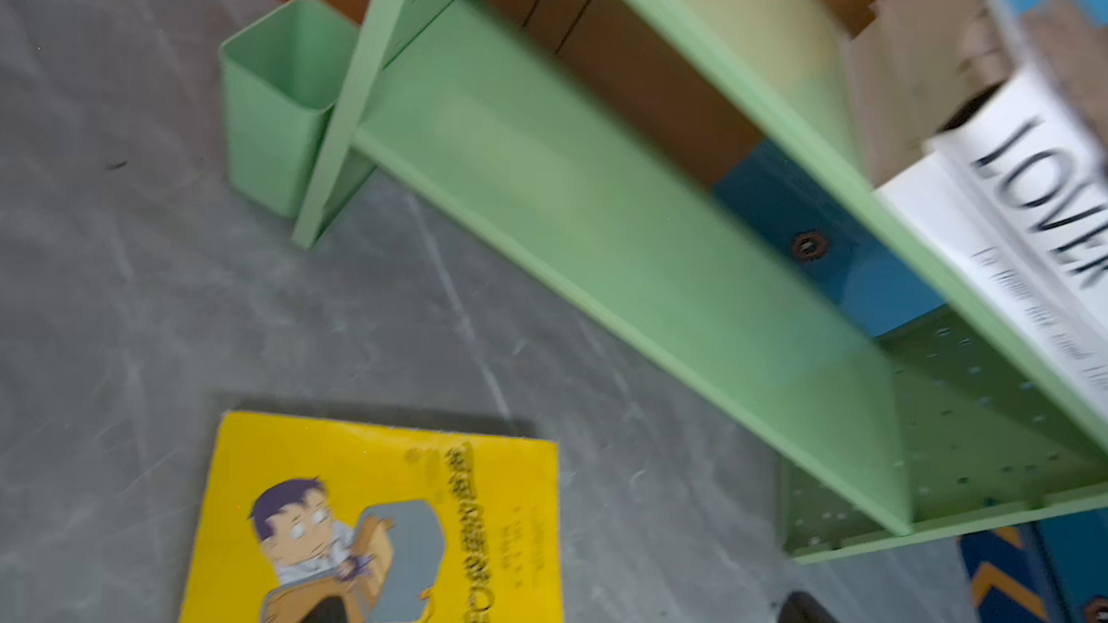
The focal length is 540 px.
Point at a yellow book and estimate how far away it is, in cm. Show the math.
Pixel: (408, 523)
Opposite edges: (187, 584), (559, 571)
Span in the image = √((559 - 187)² + (584 - 571)²) = 372 px
Physical span ≈ 20.7 cm
Depth = focal length · physical span / span in the image = 540 · 20.7 / 372 = 30.0 cm
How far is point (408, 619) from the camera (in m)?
0.302
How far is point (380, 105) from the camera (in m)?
0.309
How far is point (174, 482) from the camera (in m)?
0.284
